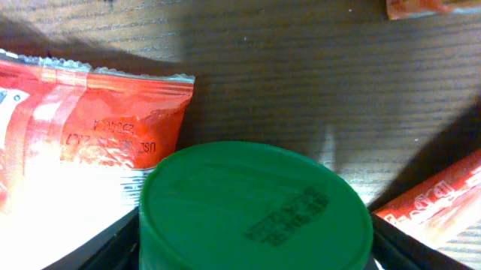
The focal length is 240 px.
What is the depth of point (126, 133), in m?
0.083
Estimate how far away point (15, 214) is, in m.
0.088
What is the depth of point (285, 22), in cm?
8.7
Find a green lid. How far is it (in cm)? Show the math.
Location: (248, 208)
Endpoints: (140, 205), (364, 205)
Apparent span = 364 - 140 = 224 px
Physical span ≈ 6.8 cm
Distance from the camera = focal length · physical span / apparent span = 240 · 6.8 / 224 = 7.3 cm
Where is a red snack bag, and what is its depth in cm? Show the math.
Location: (434, 210)
Endpoints: (427, 180), (459, 233)
Apparent span = √((459 - 427)² + (233 - 180)²) = 62 px
Physical span ≈ 2.5 cm
Distance from the camera = focal length · physical span / apparent span = 240 · 2.5 / 62 = 9.7 cm
